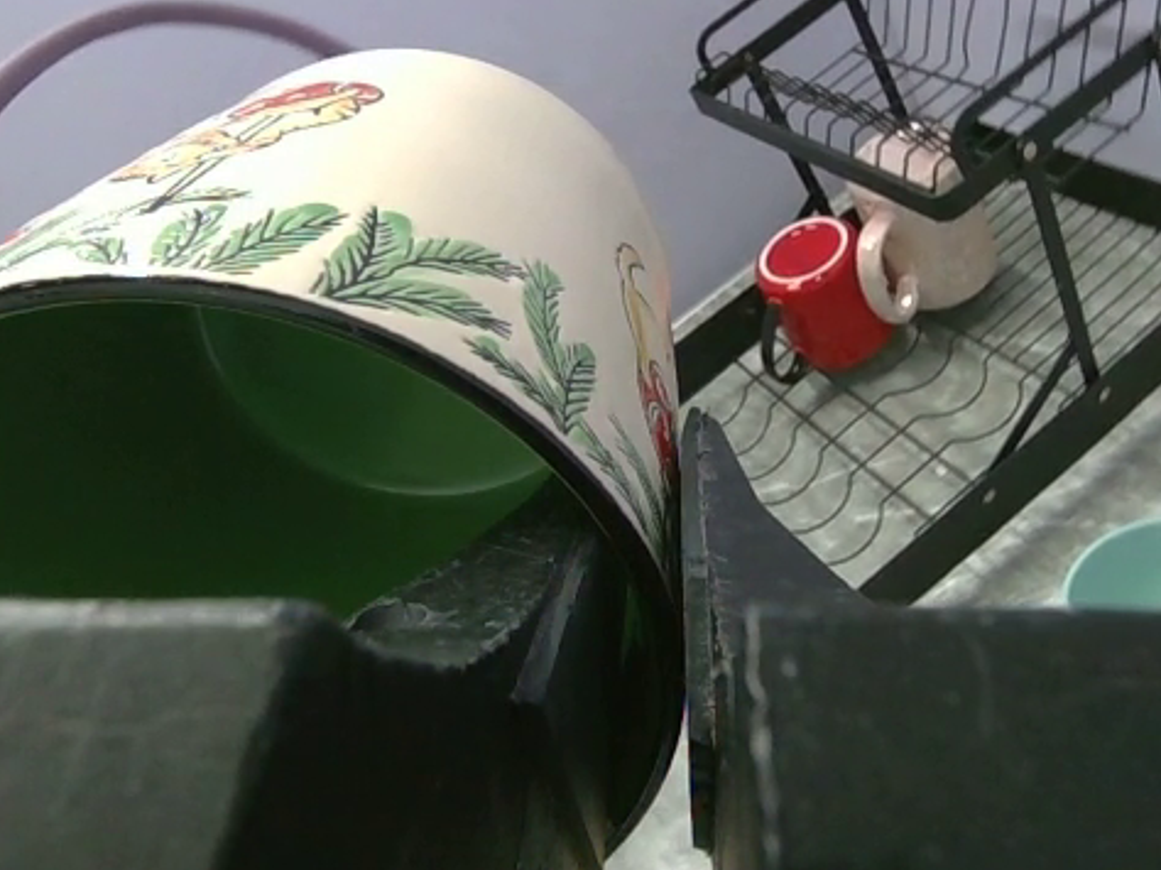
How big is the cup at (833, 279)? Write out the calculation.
Physical span ≈ 11.2 cm
Opposite edges: (807, 219), (867, 356)
Span in the image = √((867 − 807)² + (356 − 219)²) = 150 px
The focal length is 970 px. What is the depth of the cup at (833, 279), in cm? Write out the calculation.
Depth = focal length × physical span ÷ span in the image = 970 × 11.2 ÷ 150 = 72.4 cm
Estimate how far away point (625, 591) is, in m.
0.103
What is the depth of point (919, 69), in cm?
80.6
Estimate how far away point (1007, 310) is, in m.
0.726
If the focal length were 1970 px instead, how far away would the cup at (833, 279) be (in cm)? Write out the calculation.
Depth = focal length × physical span ÷ span in the image = 1970 × 11.2 ÷ 150 = 147.1 cm
